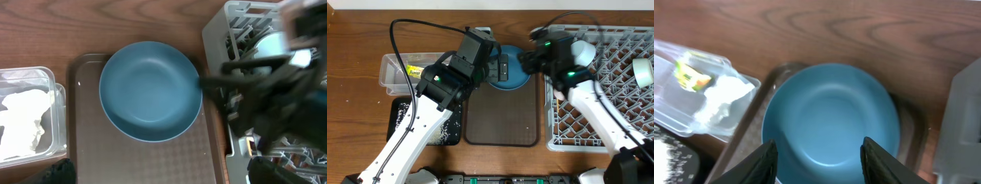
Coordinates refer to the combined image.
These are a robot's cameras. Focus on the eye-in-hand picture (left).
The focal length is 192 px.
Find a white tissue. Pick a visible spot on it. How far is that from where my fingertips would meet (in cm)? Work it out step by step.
Where the fingertips would meet: pixel (158, 167), depth ~ 9.5 cm
White tissue: pixel (21, 121), depth ~ 31.9 cm
Ahead = object depth - fingertip depth = 31.9 - 9.5 = 22.4 cm
Right of the fingertips ~ -23.4 cm
Down from the fingertips ~ 0.2 cm
Distance = sqrt(ahead**2 + right**2 + down**2) = sqrt(22.4**2 + (-23.4)**2 + 0.2**2) = 32.4 cm
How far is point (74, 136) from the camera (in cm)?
36.1
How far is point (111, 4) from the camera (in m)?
0.45
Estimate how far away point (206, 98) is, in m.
0.44
